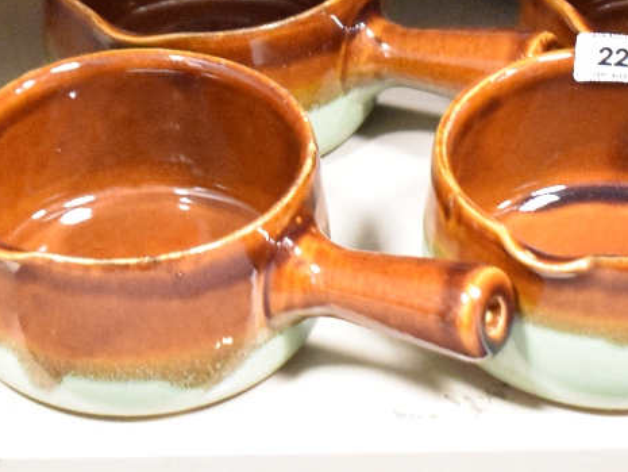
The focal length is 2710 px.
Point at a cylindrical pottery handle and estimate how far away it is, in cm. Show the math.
Pixel: (392, 294)
Edges: (270, 269), (511, 318)
Size in the image = √((511 - 270)² + (318 - 269)²) = 246 px
True size ≈ 8.0 cm
Depth = focal length · true size / size in the image = 2710 · 8.0 / 246 = 88.1 cm
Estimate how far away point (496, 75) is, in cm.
97.4
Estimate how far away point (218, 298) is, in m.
0.889
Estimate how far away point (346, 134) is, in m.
1.055
